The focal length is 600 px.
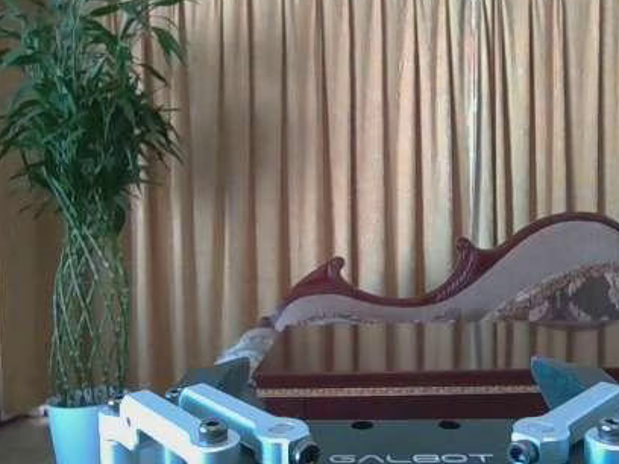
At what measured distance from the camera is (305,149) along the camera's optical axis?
3169 mm

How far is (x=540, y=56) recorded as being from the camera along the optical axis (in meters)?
3.104

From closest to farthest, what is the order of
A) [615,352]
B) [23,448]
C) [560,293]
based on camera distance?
[615,352]
[560,293]
[23,448]

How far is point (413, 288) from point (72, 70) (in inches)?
74.64

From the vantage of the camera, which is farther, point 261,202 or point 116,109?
point 261,202

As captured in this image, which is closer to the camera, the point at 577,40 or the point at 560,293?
the point at 560,293

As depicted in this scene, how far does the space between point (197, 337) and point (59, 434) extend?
91.2cm

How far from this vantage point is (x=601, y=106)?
10.157ft

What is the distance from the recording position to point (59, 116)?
7.899 feet

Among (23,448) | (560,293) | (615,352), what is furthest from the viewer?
(23,448)

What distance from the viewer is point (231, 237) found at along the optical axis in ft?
10.533

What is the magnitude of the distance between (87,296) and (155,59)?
1345 mm

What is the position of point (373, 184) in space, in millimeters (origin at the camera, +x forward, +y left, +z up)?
(3125, -344, 251)

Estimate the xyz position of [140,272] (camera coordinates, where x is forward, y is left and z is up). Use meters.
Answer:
(3.207, 0.874, -0.210)

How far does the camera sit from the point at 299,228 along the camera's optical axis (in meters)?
3.181

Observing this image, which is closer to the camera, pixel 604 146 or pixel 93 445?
pixel 93 445

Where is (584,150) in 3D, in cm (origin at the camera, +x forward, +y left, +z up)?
(309.1, -148.4, 43.7)

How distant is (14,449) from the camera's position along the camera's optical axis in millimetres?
2924

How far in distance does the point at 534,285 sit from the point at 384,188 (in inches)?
41.05

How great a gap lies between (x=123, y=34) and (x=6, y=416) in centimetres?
209.1

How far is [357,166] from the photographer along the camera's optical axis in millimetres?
3145

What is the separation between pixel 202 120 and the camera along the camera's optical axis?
10.479 feet

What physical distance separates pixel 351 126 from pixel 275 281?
913 millimetres
